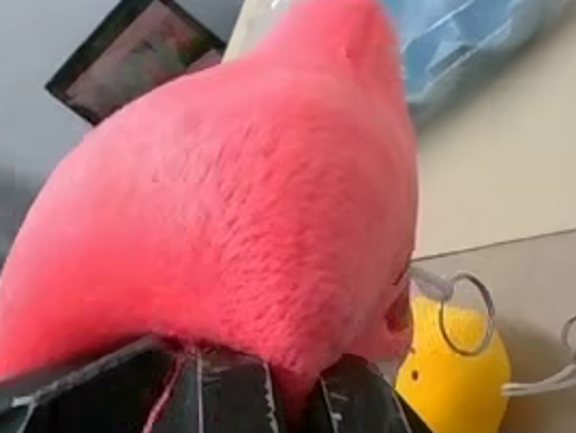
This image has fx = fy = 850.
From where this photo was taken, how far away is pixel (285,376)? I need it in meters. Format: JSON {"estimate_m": 0.083}
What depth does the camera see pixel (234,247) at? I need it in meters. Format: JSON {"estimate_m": 0.093}
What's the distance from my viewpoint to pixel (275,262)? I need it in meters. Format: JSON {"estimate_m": 0.087}
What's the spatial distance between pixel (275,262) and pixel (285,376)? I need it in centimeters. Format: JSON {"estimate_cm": 1.2}
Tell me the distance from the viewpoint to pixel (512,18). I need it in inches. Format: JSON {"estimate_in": 15.9}
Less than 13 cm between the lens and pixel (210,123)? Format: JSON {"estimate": true}
